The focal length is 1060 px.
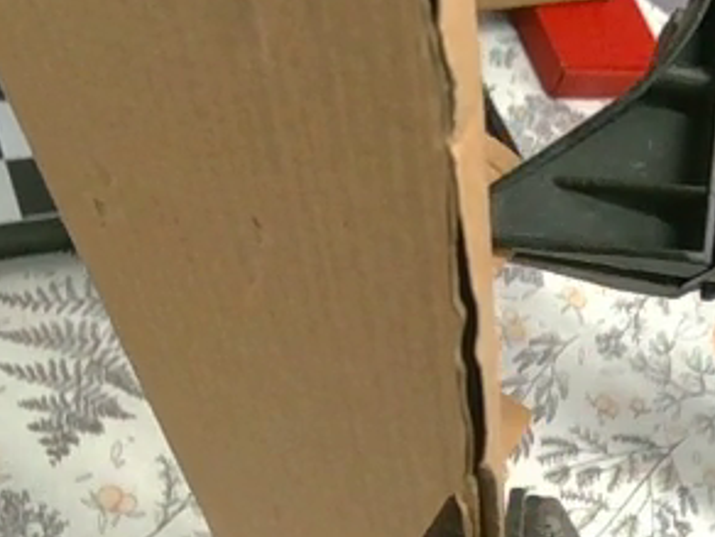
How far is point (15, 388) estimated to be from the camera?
48.4 cm

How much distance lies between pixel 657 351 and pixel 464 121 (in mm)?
487

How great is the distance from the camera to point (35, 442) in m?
0.471

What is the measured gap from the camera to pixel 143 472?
0.472m

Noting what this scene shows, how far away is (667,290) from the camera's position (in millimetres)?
347

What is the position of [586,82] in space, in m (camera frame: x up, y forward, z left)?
(0.118, 0.670, -0.147)

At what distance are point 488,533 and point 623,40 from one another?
2.033 feet

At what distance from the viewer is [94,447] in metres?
0.474

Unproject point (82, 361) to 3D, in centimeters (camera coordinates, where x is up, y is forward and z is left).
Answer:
(-4.3, 49.8, 12.2)

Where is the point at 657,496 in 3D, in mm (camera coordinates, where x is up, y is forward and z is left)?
(-115, 513, -153)

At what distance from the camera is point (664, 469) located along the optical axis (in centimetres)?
52.5

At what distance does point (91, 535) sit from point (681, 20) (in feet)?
1.014

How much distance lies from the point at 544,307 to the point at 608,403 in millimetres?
64

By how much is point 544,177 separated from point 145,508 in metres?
0.236

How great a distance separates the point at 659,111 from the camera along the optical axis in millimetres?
334

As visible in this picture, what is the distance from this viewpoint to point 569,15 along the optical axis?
688 millimetres

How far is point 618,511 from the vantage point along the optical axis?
50.4 centimetres
